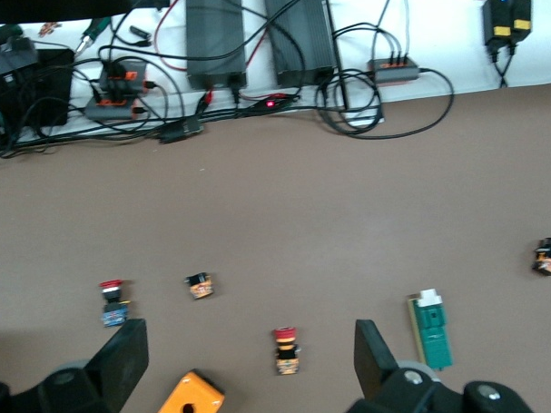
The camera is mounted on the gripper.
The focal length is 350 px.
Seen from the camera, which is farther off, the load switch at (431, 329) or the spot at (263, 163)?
I'd go with the spot at (263, 163).
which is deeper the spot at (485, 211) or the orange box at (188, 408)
The spot at (485, 211) is further away.
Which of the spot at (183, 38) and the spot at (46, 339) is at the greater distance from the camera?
It would be the spot at (183, 38).
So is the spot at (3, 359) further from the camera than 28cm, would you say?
Yep.
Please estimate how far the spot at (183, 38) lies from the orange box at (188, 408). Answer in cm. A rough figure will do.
Straight line: 73cm.
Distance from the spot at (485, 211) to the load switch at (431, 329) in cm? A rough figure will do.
Close to 26cm.
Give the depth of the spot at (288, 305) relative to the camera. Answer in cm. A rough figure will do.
Depth: 64cm.
